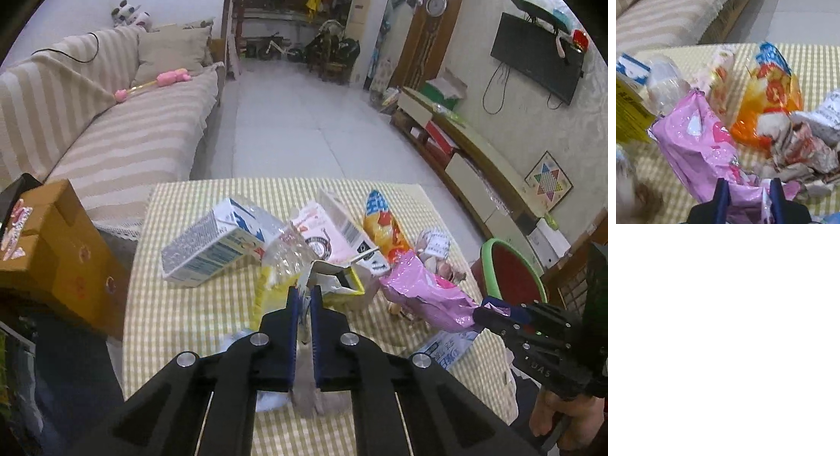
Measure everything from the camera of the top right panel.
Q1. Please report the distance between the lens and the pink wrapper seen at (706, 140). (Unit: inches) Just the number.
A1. 6.3

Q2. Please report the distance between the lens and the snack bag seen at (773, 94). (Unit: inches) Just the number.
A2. 9.9

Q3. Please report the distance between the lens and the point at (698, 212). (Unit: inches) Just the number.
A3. 3.7

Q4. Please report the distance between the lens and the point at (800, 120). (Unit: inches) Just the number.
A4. 8.5

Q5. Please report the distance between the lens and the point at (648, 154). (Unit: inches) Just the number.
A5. 11.7

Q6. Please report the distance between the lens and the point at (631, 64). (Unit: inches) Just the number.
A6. 11.9

